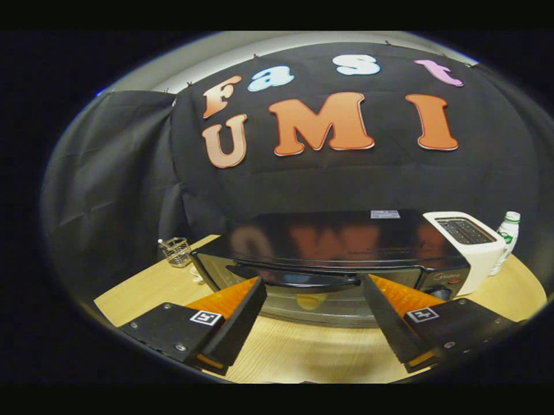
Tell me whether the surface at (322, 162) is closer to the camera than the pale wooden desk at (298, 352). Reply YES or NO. NO.
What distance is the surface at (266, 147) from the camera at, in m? Approximately 0.787 metres.
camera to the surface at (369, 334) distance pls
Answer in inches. Approximately 7.8 inches.
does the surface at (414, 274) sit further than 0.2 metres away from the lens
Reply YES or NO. NO.
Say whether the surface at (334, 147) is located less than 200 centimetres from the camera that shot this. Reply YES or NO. YES.
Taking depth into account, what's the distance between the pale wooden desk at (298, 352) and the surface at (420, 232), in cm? Approximately 27.8 centimetres.
